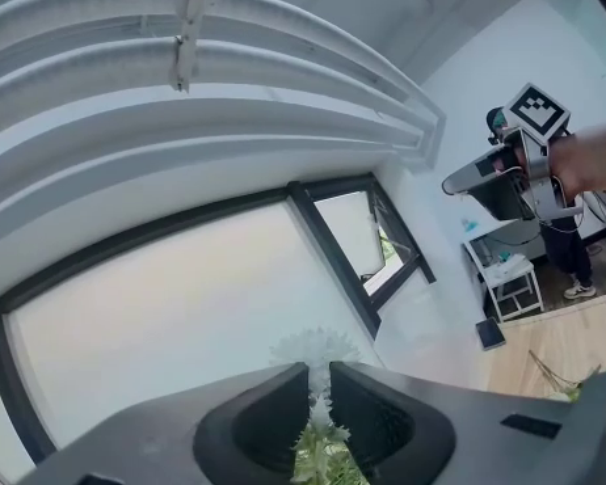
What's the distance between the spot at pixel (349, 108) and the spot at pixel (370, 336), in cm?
143.4
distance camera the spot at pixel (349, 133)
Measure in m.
1.311
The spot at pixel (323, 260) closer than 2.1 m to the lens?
Yep.
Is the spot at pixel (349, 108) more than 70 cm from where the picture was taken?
Yep.
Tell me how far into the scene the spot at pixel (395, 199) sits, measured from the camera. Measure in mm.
1583
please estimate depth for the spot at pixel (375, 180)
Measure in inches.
64.6
